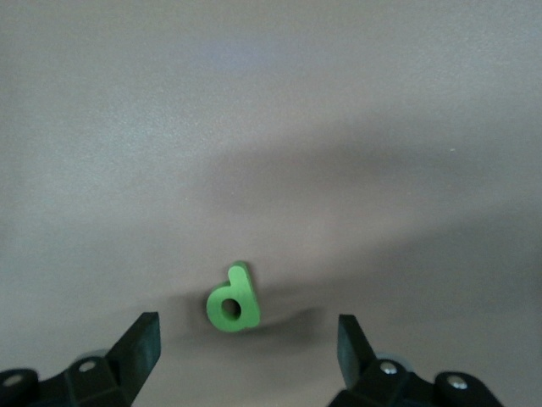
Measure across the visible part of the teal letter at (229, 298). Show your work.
Physical span ≈ 2.4 cm
Opposite edges: (206, 305), (253, 291)
Span in the image = √((253 − 206)² + (305 − 291)²) = 49 px
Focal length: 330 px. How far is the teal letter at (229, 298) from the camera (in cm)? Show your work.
Distance from the camera = focal length × physical span / span in the image = 330 × 2.4 / 49 = 16.2 cm
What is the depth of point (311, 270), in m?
0.16
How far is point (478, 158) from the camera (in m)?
0.15
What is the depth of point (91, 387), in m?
0.10
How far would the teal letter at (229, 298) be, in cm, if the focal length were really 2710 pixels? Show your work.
Distance from the camera = focal length × physical span / span in the image = 2710 × 2.4 / 49 = 132.7 cm
